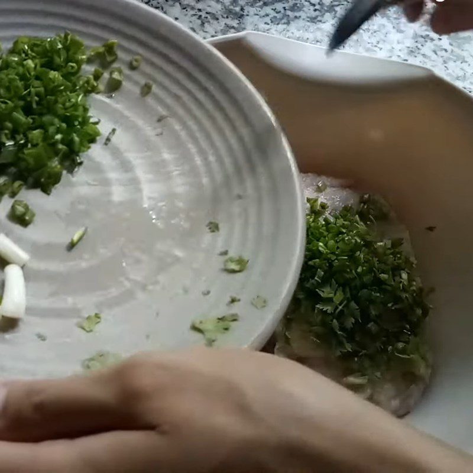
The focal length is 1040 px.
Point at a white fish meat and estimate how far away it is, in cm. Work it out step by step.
Position in the image: (321, 356)
Endpoints: (318, 175), (373, 402)
Span in pixels = sqrt((373 - 318)**2 + (402 - 175)**2) = 234 px
True span ~ 12.5 cm
Distance from the camera = focal length * true span / span in pixels = 1040 * 12.5 / 234 = 55.6 cm
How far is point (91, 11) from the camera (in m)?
0.536
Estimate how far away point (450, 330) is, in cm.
57.4
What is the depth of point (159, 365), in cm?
38.1
